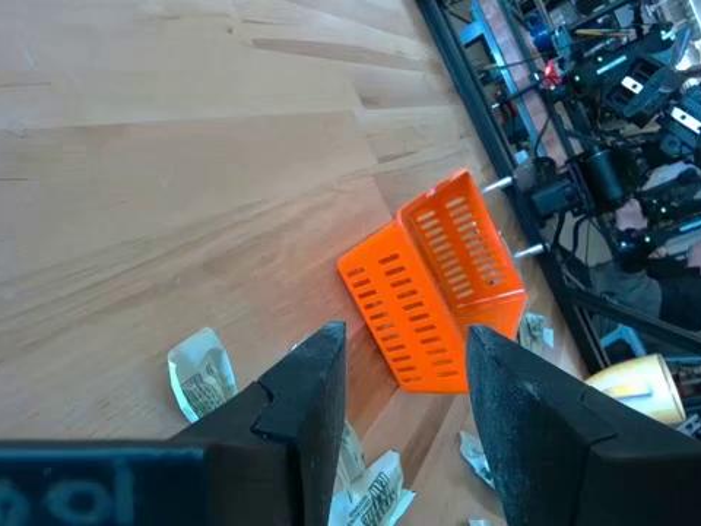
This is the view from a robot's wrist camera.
hand lined up w/ the orange bin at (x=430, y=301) to within 0.03 meters? Yes or no?
Answer:
No.
How far away along the pointing direction is the orange bin from the gripper fingertips in m?
Answer:
0.126
